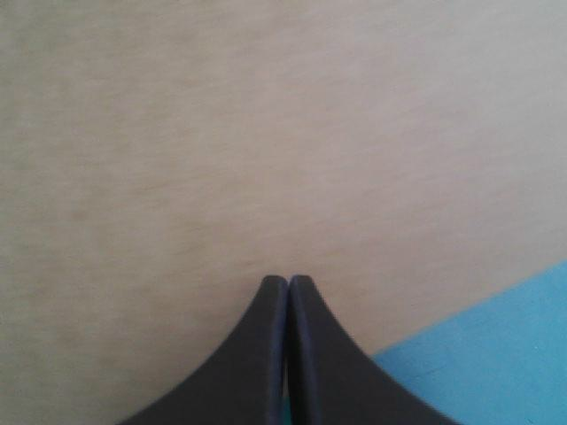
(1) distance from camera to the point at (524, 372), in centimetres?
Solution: 18.6
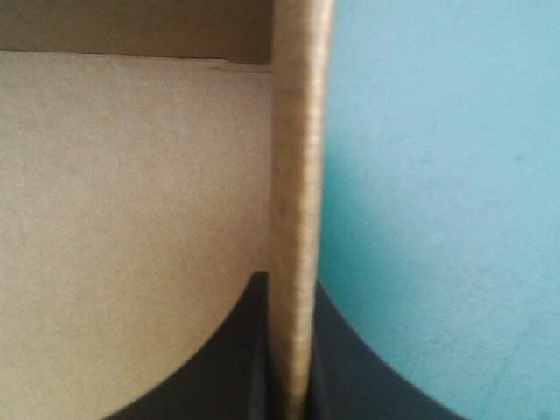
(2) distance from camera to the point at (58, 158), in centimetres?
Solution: 17.0
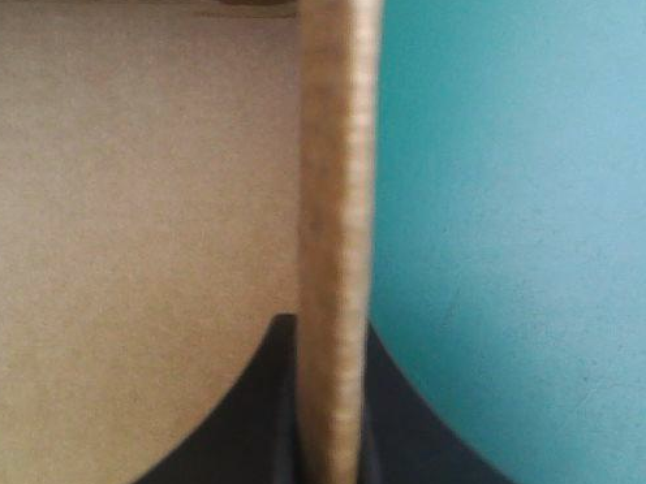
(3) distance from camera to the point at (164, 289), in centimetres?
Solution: 17.4
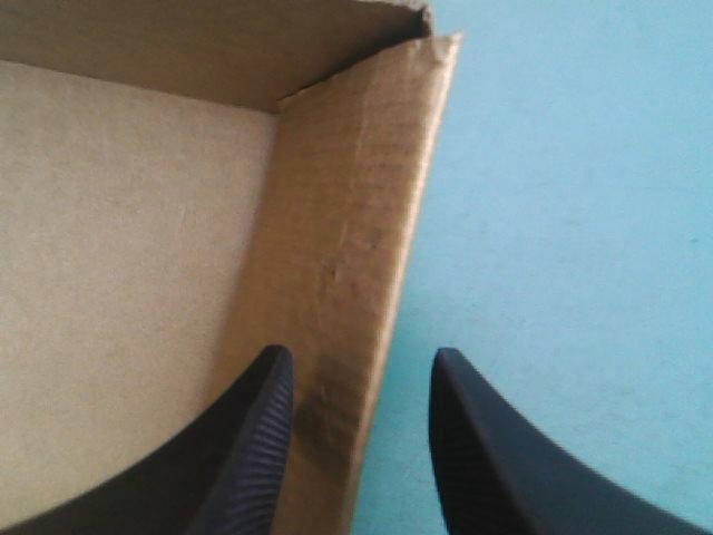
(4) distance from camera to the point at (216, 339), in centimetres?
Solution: 21.1
